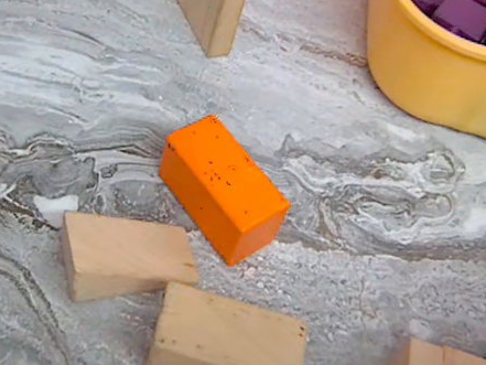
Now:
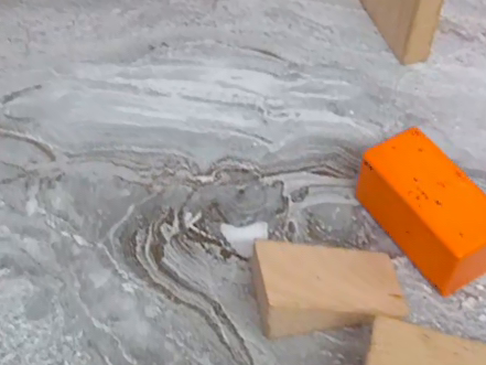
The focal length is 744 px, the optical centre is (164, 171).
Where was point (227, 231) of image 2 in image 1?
[40, 202]
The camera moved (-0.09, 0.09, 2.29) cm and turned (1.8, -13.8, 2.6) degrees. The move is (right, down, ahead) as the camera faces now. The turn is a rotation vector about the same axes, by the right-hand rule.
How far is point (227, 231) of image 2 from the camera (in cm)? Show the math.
Match in image 1: (40, 202)
Lens distortion: small
With the camera's turn undone = (40, 202) rotated by (-1.8, 13.8, -2.6) degrees = (222, 227)
Shift in x = 222 - 227 = -5 px, too small to triangulate
Depth by eye ~ 33.5 cm
